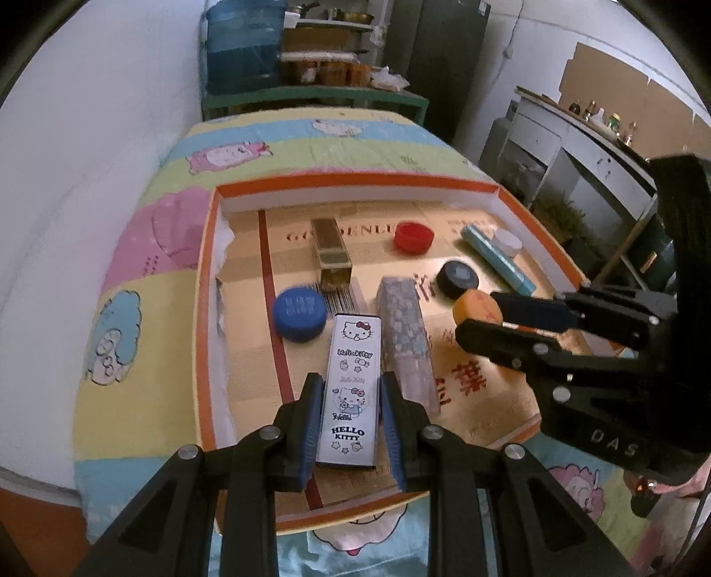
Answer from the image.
Q: Looking at this photo, what's the depth of the surface at (378, 306)?
A: About 0.160m.
Q: distance camera the surface at (489, 218)
A: 0.262m or so.
Q: What's the front-to-back distance from the surface at (388, 412) to the surface at (464, 213), relative to the camera?
A: My estimate is 0.161m.
Q: which one closer to camera, the surface at (233, 324) or the surface at (518, 134)?
A: the surface at (233, 324)
Q: Estimate how far from the lens the surface at (327, 282) is.
A: Looks like 0.156m.
Q: distance from the surface at (378, 306) to the surface at (464, 213)?
A: approx 0.176m
Q: What distance is there between the surface at (233, 324) and the surface at (388, 412)?
A: Around 0.098m, point to point.
